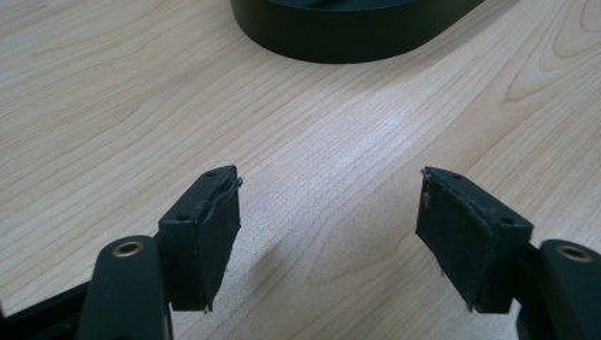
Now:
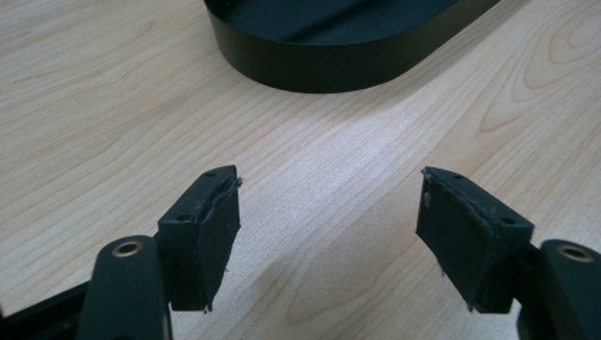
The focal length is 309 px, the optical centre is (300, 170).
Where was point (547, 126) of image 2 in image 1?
[578, 95]
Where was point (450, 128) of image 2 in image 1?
[473, 97]
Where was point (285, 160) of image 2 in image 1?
[305, 129]
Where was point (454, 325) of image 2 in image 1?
hidden
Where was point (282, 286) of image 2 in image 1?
[304, 250]
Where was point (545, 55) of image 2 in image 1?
[576, 23]
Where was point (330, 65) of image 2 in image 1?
[351, 33]
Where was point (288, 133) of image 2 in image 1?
[307, 103]
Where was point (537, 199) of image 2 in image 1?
[565, 168]
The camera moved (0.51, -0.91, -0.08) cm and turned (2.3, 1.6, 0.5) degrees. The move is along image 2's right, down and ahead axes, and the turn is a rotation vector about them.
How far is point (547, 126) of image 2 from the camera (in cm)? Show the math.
Same point in image 1: (578, 95)
Lens distortion: small
Without the rotation = (578, 95) rotated by (-2.3, -1.6, -0.5) degrees = (560, 107)
Disparity in y = 107 - 126 = -19 px
Pixels from centre = 107 - 170 = -63 px
Depth = (focal length × move down - pixels from centre × move ahead) / disparity = (309 × (-0.91) - (-63) × (-0.08)) / (-19) = (-281.19 - 5.04) / (-19) = -286.23 / (-19) = 15.1 cm
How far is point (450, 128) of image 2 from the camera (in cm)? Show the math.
Same point in image 1: (473, 97)
Lens distortion: small
Without the rotation = (473, 97) rotated by (-2.3, -1.6, -0.5) degrees = (460, 110)
Disparity in y = 110 - 128 = -18 px
Pixels from centre = 110 - 170 = -60 px
Depth = (focal length × move down - pixels from centre × move ahead) / disparity = (309 × (-0.91) - (-60) × (-0.08)) / (-18) = (-281.19 - 4.8) / (-18) = -285.99 / (-18) = 15.9 cm
